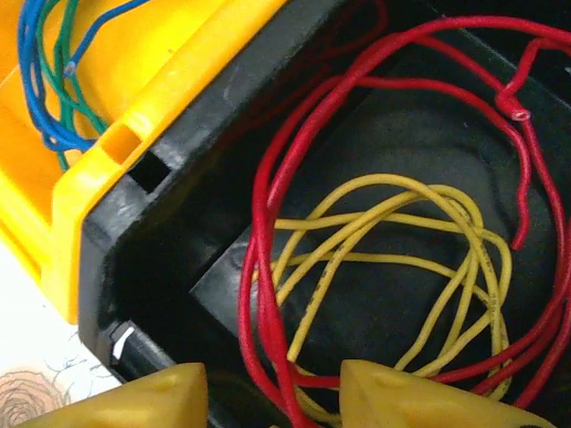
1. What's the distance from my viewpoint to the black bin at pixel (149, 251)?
About 3.9 in.
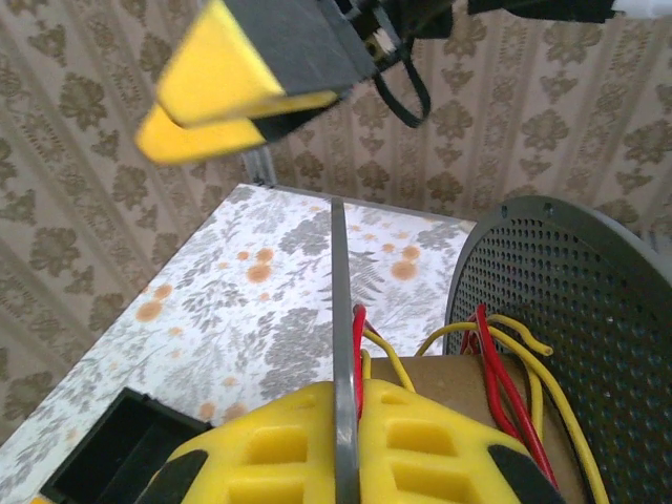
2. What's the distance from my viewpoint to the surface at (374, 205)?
About 30.8 in.
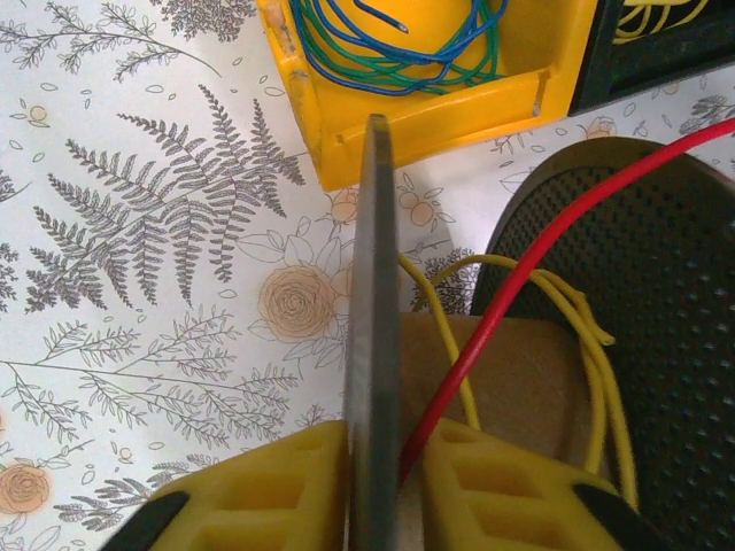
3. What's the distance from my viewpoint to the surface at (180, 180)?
About 9.0 in.
